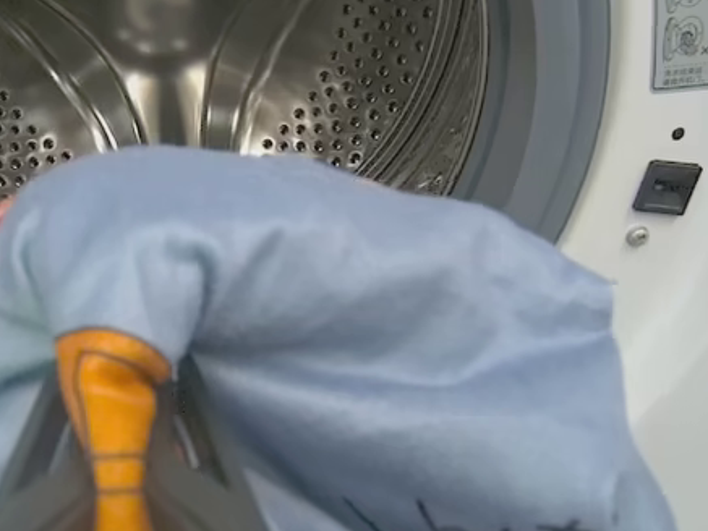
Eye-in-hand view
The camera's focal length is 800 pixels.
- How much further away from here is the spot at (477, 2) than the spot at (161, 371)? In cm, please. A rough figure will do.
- 24 centimeters.
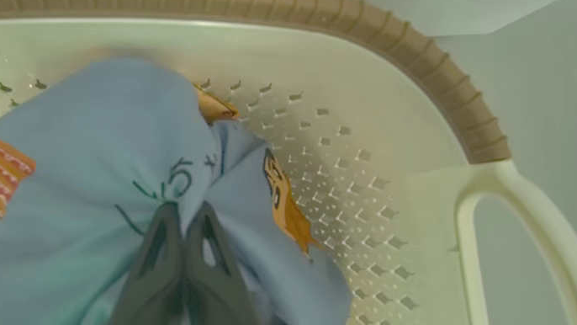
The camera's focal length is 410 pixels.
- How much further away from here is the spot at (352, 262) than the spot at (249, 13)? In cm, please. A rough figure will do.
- 8 centimeters.
